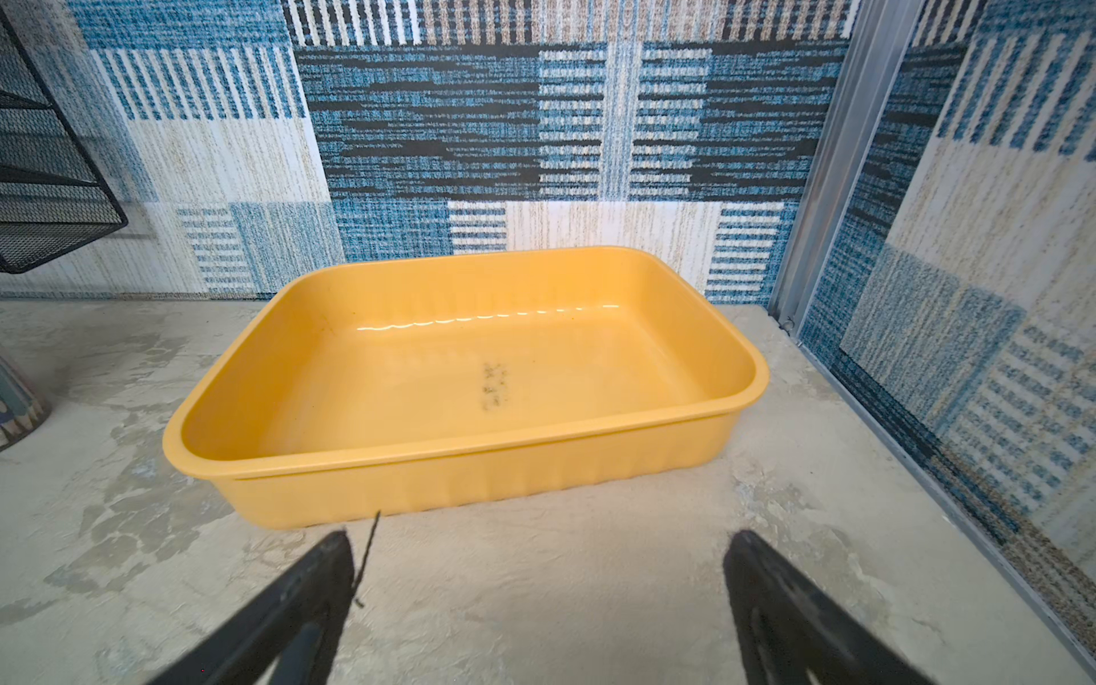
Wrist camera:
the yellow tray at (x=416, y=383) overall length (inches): 14
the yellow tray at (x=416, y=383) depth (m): 0.35
